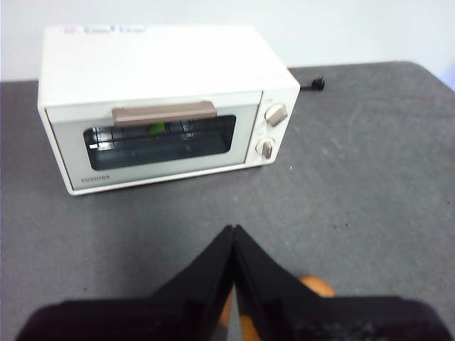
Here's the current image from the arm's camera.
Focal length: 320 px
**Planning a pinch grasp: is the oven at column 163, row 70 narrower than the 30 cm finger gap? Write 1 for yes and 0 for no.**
0

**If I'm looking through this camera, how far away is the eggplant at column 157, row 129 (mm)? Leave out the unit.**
490

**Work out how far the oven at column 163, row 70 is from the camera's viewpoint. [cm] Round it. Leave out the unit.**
47

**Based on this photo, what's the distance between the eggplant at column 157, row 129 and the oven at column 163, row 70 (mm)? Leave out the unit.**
87

